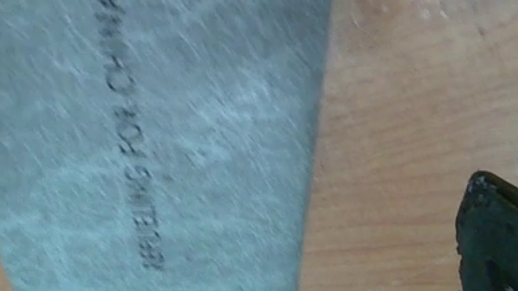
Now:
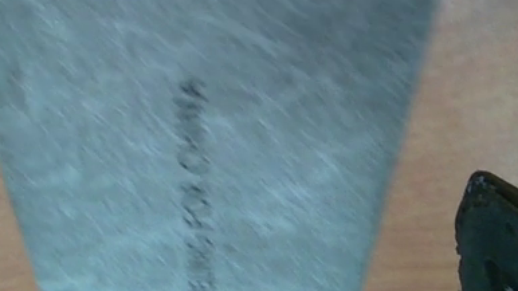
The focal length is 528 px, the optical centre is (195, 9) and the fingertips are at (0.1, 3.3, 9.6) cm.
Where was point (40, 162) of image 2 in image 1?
out of view
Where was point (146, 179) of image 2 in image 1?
[78, 103]
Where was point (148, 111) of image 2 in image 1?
[70, 28]
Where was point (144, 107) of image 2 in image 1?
[66, 24]
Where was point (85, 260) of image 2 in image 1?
[28, 196]
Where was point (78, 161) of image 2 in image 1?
[9, 85]
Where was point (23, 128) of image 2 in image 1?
out of view
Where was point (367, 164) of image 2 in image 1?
[292, 82]
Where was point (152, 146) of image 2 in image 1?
[79, 67]
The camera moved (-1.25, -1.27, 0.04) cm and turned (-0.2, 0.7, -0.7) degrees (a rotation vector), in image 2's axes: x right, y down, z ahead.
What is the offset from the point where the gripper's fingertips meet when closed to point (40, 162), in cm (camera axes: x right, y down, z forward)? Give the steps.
Same point in image 1: out of view, so can't triangulate
Depth ≈ 8.5 cm
Right of the camera = (x - centre x) * depth / focal length = (40 - 195) * 8.5 / 528 = -2.5 cm
Down from the camera = (y - centre y) * depth / focal length = (162 - 9) * 8.5 / 528 = 2.5 cm
Offset = (right, down, depth) - fingertips = (-2.5, 2.5, 8.5) - (0.1, 3.3, 9.6) = (-2.6, -0.8, -1.1) cm
Between the fingers? maybe
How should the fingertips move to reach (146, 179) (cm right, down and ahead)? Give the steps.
Same point in image 1: (78, 103)
Lens distortion: small
Corrected for the turn = (78, 103) rotated by (0.2, -0.7, 0.7) degrees = (70, 100)
Parallax in y = 100 - 179 = -79 px
Pixels from centre = 100 - 9 = 91 px
Depth = (focal length * move down - pixels from centre * move ahead) / parallax = (528 * (-1.27) - 91 * 0.04) / (-79) = (-670.56 - 3.64) / (-79) = -674.2 / (-79) = 8.5 cm
Right of the camera = (x - centre x) * depth / focal length = (146 - 195) * 8.5 / 528 = -0.8 cm
Down from the camera = (y - centre y) * depth / focal length = (179 - 9) * 8.5 / 528 = 2.7 cm
Offset = (right, down, depth) - fingertips = (-0.8, 2.7, 8.5) - (0.1, 3.3, 9.6) = (-0.9, -0.6, -1.1) cm
Between the fingers? yes
